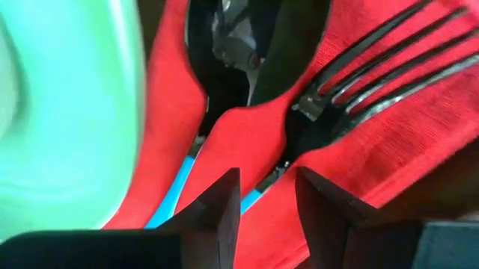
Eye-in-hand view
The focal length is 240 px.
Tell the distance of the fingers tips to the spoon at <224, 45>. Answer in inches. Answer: 2.3 in
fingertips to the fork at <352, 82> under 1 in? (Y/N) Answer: N
